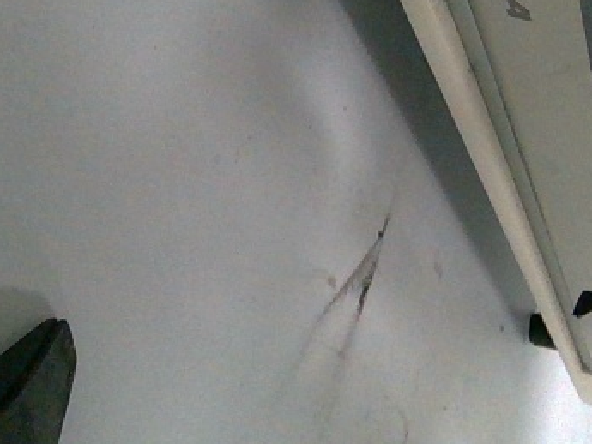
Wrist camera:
[request] Find the real distance, not the image one, between the point at (83, 95) and the point at (344, 362). [inches] Number only.
[reply] 4.2
[request] Which of these is closer to the viewer: the point at (83, 95) or the point at (471, 141)?
[reply] point at (83, 95)
[request] Give me the direct distance from the point at (471, 141) to the point at (203, 276). [inches] Number only.
[reply] 2.9
[request] Could you check which is nearer to the camera, the point at (344, 362) or the point at (100, 129)?
[reply] point at (100, 129)
[request] Between the point at (126, 16) and the point at (198, 316), what's the distance? [inches] Number only.
[reply] 2.1
